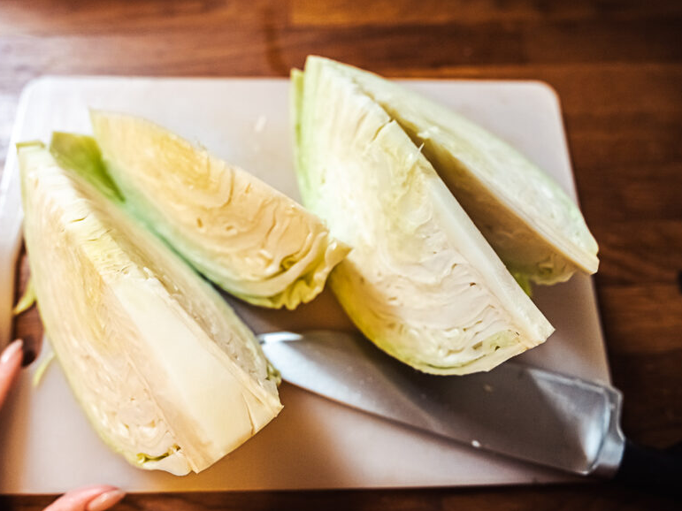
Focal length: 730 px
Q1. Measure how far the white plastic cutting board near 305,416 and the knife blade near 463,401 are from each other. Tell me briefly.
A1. Around 3.3 inches.

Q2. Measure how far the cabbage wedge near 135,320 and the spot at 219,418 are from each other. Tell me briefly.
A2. Around 2.2 inches.

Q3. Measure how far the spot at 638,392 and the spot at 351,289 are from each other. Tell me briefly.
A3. Around 6.8 inches.

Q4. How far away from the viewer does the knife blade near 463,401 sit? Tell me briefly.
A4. 15.1 inches, roughly.

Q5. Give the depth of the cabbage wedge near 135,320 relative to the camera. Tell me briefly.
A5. Looks like 12.5 inches.

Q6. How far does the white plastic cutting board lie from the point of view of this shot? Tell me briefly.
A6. 15.3 inches.

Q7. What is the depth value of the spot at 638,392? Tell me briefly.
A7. Close to 16.2 inches.

